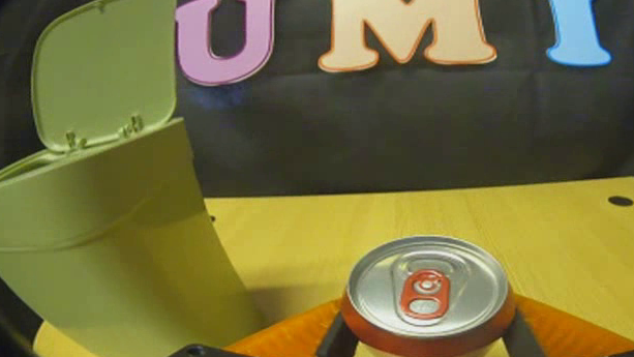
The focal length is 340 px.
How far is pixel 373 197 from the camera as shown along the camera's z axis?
71.9cm

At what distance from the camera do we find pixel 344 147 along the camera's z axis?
71.8 cm

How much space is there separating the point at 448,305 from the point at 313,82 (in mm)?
625

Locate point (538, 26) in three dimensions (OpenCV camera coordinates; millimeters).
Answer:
(419, -366, 483)

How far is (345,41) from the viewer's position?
0.604 metres

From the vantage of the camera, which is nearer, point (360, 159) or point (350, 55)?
point (350, 55)

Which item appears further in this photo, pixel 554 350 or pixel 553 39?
pixel 553 39

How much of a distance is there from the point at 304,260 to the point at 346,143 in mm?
321

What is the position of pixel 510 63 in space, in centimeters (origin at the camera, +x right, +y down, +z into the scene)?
(37.3, -27.3, 53.7)

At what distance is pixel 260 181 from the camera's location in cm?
82.2

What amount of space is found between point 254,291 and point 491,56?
641 mm

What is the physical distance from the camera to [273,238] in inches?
23.56

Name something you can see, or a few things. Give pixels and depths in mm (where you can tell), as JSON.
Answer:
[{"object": "pale green desktop bin", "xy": [103, 255]}, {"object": "red pop can", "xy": [427, 306], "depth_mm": 105}]

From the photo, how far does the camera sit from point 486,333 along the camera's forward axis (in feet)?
0.302

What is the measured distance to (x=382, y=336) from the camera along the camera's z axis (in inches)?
4.04

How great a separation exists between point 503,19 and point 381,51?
0.865 feet

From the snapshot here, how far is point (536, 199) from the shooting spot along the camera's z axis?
55.4cm

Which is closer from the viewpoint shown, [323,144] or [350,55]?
[350,55]
